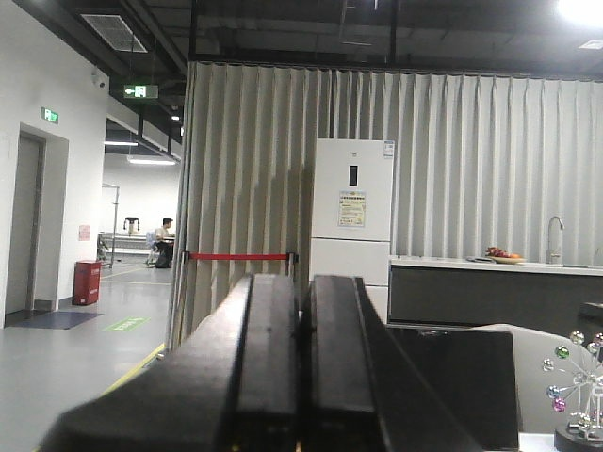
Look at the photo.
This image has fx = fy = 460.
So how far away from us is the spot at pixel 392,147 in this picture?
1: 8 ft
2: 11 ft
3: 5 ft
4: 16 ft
2
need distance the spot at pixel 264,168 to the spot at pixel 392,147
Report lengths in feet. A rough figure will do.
4 ft.
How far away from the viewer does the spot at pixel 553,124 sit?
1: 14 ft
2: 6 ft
1
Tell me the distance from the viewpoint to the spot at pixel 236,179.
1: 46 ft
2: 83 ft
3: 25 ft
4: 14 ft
4
